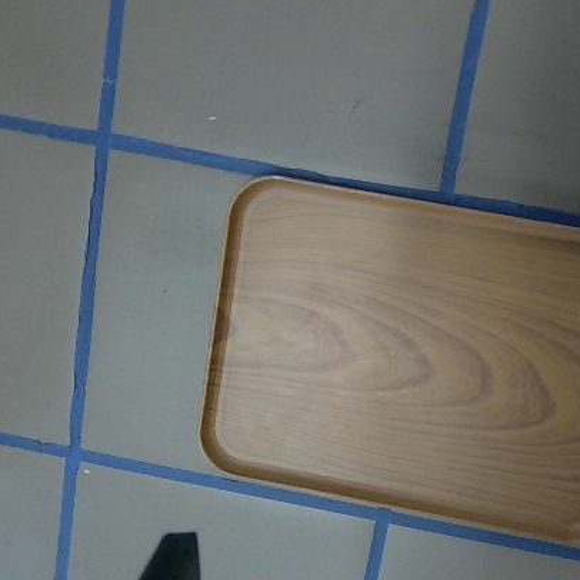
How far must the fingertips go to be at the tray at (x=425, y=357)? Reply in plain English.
The distance from the fingertips to the tray at (x=425, y=357) is 31.3 centimeters.

